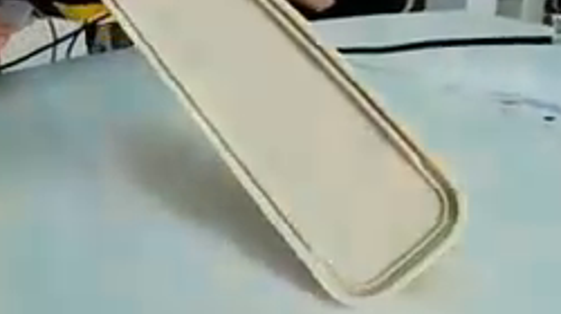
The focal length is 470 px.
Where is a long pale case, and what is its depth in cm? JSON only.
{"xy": [357, 198], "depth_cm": 16.1}
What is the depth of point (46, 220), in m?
0.199
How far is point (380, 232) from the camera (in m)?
0.157
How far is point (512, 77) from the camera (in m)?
0.415
